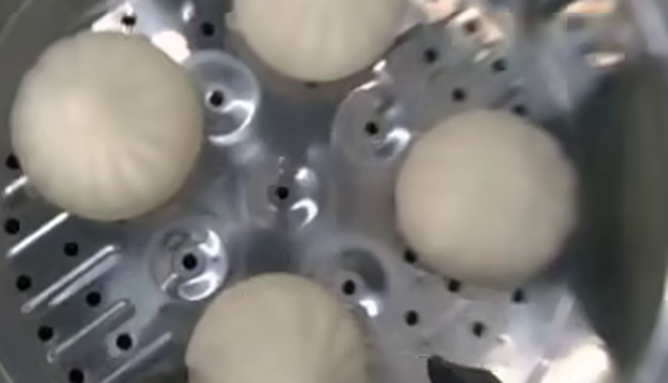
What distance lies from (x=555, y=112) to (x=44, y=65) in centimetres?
20.5

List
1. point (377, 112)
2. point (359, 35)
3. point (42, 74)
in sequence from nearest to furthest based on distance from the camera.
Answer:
1. point (42, 74)
2. point (359, 35)
3. point (377, 112)

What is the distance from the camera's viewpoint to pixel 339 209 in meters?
0.263

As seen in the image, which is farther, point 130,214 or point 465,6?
point 465,6

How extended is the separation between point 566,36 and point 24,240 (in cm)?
24.1

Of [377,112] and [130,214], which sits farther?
[377,112]

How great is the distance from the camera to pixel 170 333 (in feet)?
0.819

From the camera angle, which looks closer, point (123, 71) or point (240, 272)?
point (123, 71)

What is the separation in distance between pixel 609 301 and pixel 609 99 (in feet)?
0.247

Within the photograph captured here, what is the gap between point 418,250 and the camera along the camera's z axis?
0.801ft

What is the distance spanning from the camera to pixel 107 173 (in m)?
0.215

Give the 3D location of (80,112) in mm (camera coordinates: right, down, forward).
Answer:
(-92, -29, 209)

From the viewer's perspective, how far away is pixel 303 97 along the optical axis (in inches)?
10.60

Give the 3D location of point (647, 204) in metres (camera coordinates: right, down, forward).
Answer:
(0.109, 0.005, 0.216)

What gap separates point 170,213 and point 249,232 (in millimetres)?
36

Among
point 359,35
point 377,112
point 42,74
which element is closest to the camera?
point 42,74

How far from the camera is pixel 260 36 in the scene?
247mm

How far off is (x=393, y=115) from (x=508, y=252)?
80mm

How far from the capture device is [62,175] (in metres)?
0.214

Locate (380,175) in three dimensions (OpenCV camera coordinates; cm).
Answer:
(2.0, -0.7, 26.5)

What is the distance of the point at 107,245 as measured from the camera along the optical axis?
9.87 inches

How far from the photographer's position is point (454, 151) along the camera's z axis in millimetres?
235

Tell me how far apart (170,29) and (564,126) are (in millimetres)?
175
